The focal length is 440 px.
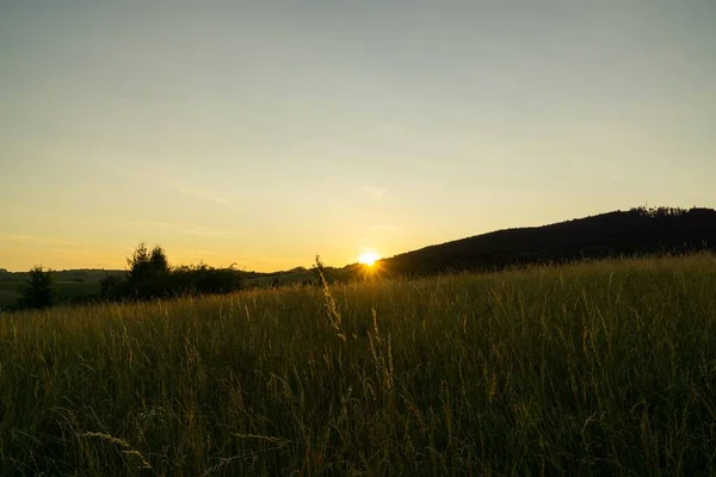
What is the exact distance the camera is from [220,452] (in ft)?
6.87

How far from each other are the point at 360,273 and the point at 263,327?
26.6 ft

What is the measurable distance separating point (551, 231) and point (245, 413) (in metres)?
29.5

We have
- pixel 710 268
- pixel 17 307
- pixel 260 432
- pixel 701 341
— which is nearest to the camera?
pixel 260 432

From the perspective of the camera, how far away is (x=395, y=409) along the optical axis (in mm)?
2287

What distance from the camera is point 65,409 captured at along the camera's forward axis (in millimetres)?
2705

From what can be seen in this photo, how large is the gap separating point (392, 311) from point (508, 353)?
6.18 ft

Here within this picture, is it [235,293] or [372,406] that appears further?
[235,293]

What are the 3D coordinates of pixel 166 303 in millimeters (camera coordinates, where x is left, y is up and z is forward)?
(3258, -1106, 7500)

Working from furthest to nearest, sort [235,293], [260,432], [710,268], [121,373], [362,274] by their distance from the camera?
1. [362,274]
2. [235,293]
3. [710,268]
4. [121,373]
5. [260,432]

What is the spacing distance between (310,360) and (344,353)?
1.26 feet

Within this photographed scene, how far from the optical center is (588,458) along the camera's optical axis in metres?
1.84

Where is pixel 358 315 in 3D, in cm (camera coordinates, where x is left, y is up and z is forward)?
(-1, -86, 492)

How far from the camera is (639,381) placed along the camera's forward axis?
2.51m

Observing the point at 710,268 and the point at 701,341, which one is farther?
the point at 710,268

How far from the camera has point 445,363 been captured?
113 inches

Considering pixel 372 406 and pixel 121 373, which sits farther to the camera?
pixel 121 373

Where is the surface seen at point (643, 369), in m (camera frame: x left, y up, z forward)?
(-1.67, -0.76, 2.57)

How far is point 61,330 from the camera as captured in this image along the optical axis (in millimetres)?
5230

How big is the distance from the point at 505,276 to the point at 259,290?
5.50 m

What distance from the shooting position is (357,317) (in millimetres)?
4785

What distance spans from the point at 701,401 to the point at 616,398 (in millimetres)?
373

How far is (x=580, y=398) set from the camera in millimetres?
2453
